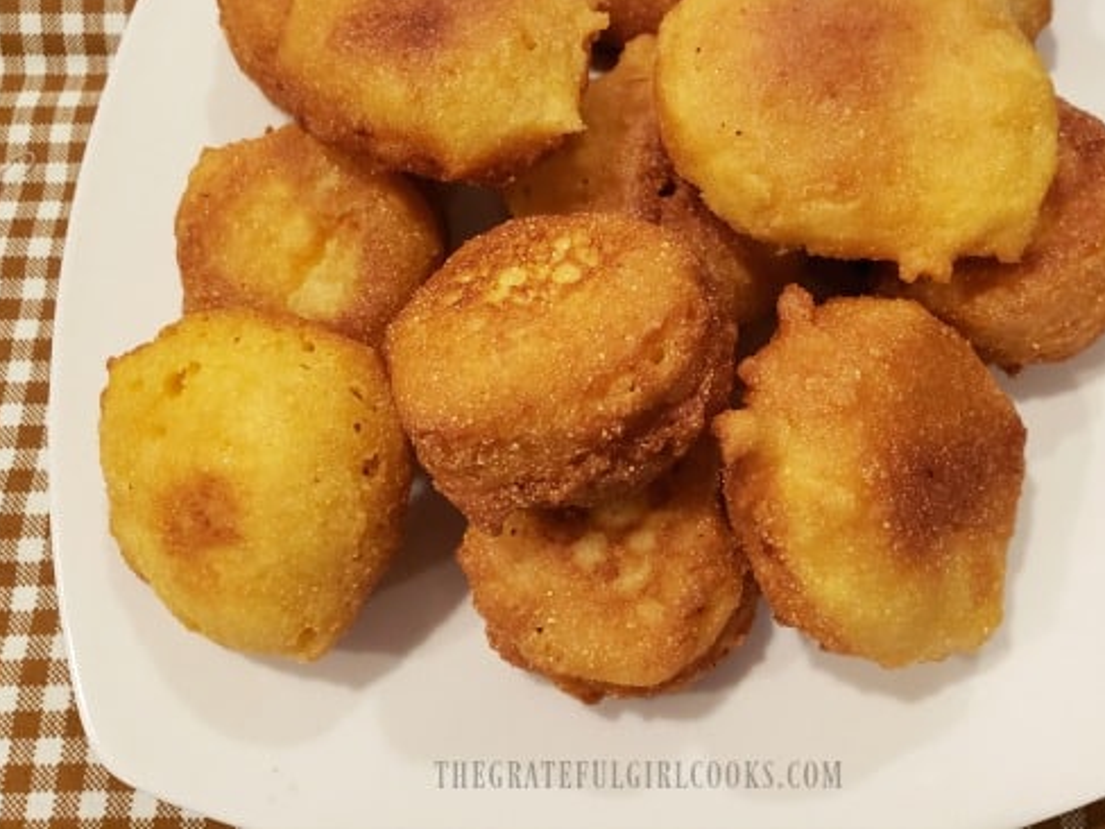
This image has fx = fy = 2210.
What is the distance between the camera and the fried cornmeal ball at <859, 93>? 420 millimetres
